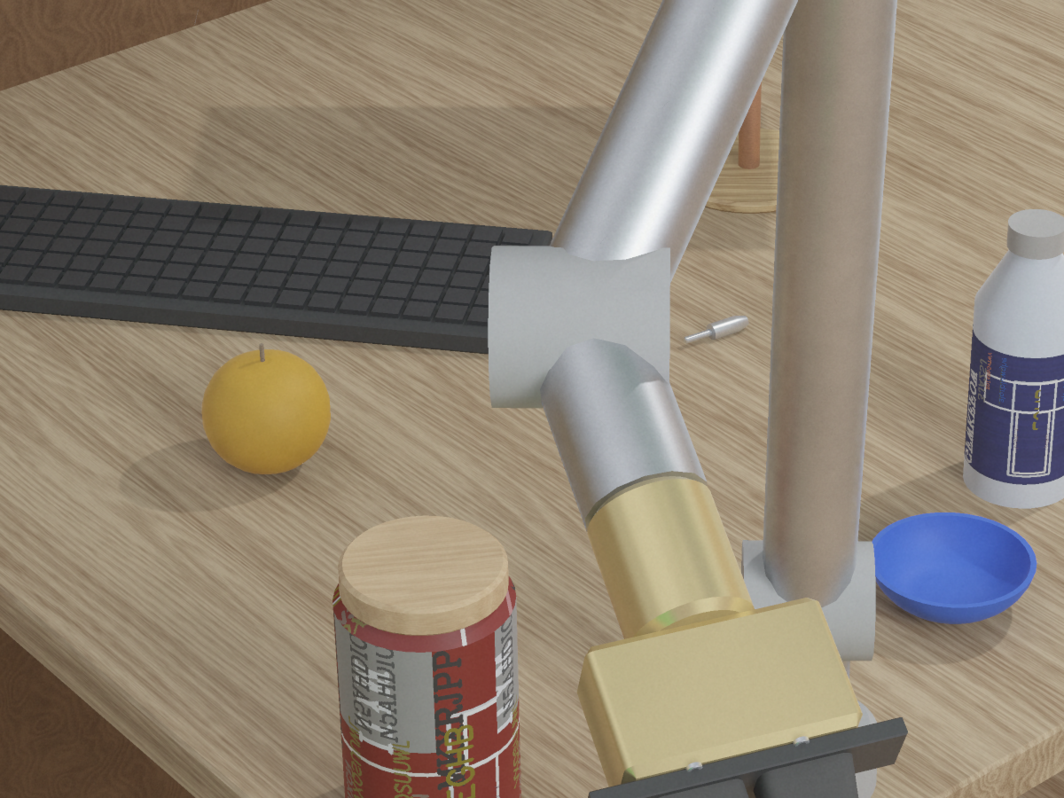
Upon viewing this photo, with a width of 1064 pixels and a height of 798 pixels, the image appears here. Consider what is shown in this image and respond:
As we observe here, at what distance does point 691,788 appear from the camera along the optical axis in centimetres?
92.2

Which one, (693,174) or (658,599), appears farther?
(693,174)

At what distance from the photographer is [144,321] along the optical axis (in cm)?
182.1

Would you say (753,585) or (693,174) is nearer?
(693,174)

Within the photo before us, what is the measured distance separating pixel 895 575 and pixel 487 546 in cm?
29.0

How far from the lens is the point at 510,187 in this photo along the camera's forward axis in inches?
77.17

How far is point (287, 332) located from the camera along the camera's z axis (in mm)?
1804

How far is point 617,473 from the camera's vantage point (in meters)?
0.968

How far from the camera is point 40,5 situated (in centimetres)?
208.4

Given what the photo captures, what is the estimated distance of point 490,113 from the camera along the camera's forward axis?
205.0cm

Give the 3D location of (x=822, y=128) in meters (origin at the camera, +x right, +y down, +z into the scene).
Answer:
(0.109, -0.102, 1.168)

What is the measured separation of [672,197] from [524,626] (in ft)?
1.906

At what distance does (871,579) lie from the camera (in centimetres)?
137.0

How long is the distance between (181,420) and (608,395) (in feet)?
2.566

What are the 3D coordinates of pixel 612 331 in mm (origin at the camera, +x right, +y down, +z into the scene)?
(26, -22, 990)

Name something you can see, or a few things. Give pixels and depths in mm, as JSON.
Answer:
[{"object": "bowl", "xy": [952, 567], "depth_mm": 1589}, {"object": "keyboard", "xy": [250, 268], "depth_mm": 1843}]

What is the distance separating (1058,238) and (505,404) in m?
0.633
